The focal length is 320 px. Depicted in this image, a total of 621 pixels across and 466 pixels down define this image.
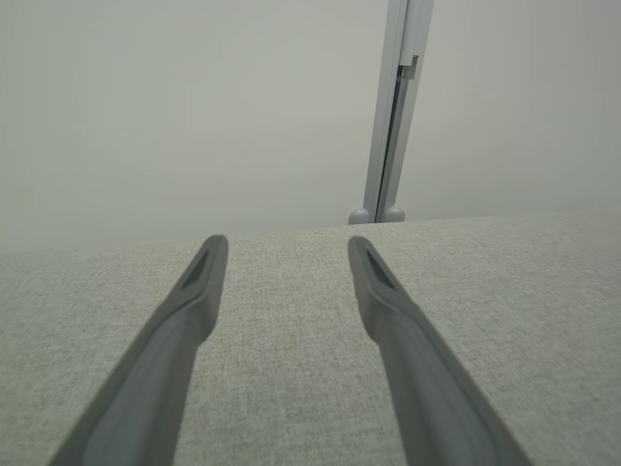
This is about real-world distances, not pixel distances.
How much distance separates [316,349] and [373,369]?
0.029 metres

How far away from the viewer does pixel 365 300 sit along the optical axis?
8.5 centimetres

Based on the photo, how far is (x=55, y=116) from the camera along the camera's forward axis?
44.0 centimetres

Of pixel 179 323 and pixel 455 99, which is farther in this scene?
pixel 455 99

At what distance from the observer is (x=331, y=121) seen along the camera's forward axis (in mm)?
521

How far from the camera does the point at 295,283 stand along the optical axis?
215 mm

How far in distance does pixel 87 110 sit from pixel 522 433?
1.913ft

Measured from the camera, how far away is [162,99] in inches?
18.01

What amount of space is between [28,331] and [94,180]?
0.405m

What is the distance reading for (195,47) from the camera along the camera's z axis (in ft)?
1.417

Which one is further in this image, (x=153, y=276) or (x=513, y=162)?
(x=513, y=162)

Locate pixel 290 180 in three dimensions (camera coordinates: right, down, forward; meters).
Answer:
(-0.035, -0.092, 0.560)

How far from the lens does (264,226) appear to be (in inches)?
23.34

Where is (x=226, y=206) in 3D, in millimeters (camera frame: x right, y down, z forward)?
(-151, -47, 561)

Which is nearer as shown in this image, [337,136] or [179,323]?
[179,323]

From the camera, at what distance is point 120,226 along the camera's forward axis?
1.778 feet

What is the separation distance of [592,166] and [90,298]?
89.1 cm
